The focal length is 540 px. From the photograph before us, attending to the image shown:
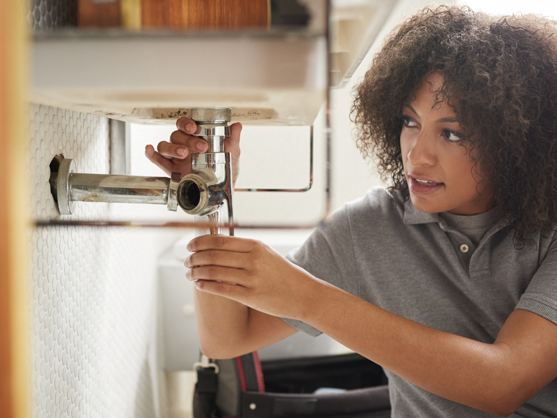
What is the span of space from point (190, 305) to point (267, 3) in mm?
1176

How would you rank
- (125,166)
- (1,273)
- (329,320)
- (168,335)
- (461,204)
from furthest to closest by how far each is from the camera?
(168,335) > (125,166) > (461,204) > (329,320) > (1,273)

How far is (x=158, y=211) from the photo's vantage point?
115cm

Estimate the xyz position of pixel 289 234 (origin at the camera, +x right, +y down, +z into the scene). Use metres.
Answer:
(0.03, 0.08, 1.62)

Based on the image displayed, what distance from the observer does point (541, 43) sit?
72cm

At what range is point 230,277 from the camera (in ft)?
1.68

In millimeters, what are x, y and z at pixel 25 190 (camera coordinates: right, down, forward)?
(-146, -11, 302)

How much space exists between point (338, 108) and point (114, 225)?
1.24 meters

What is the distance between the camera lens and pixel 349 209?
2.77 feet

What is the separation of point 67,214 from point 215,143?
20cm

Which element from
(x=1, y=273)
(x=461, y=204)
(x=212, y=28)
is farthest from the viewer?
(x=461, y=204)

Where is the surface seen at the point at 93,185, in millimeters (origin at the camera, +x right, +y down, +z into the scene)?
(-208, -27, 593)

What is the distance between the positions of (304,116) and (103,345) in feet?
1.75

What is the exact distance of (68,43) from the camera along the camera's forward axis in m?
0.35

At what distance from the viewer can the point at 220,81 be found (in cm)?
35

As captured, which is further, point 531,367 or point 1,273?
point 531,367

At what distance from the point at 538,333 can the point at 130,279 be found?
0.76 meters

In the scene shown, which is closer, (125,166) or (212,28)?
(212,28)

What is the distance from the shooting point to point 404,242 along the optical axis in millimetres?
802

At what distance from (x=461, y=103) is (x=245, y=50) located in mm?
431

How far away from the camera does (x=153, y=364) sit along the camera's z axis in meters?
1.31

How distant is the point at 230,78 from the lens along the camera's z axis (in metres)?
0.35

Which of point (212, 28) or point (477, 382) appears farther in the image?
point (477, 382)
